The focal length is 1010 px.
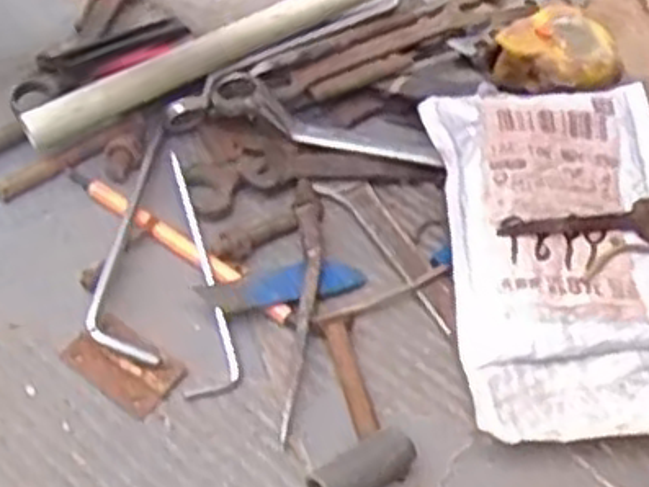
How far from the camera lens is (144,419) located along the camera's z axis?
442mm

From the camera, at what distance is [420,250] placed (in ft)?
1.694

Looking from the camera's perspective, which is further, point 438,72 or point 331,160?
point 438,72

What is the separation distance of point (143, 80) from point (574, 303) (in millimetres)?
245

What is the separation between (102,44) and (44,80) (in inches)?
1.84

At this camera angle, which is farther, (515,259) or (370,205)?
(370,205)

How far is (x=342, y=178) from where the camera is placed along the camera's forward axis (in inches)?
21.03

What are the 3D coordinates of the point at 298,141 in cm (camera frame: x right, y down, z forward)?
(-1.4, -5.5, 54.5)

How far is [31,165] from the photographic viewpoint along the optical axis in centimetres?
50.8

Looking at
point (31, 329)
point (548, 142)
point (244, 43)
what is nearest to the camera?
point (31, 329)

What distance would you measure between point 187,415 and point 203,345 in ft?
0.117

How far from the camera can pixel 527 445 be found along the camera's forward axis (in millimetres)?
452

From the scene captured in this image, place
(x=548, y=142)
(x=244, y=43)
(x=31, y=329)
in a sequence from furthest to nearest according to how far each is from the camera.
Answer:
1. (x=244, y=43)
2. (x=548, y=142)
3. (x=31, y=329)

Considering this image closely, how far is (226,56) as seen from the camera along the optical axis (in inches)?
21.67

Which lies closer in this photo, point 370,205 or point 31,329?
point 31,329

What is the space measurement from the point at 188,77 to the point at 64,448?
0.216 m

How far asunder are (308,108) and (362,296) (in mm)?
121

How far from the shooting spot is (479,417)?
445 mm

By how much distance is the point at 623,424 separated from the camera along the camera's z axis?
45.3 centimetres

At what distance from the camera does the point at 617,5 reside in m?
0.659

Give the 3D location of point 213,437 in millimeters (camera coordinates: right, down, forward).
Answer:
(-49, 86, 440)

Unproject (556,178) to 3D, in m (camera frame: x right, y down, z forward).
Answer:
(0.113, -0.031, 0.501)

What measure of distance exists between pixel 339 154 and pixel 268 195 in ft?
0.142
